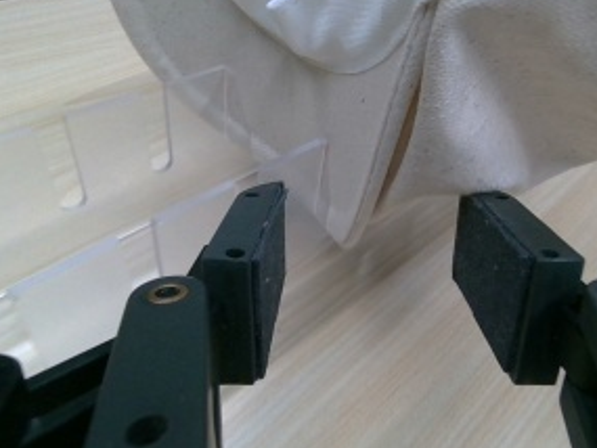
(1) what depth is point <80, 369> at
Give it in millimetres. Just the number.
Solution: 71
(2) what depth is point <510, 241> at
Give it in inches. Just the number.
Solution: 3.3
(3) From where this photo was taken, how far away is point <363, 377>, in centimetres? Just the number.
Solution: 17.7
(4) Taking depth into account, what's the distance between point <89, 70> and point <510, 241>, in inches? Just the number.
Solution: 12.3
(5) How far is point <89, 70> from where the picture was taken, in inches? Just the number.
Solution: 12.5
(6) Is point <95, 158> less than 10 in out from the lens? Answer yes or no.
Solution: yes
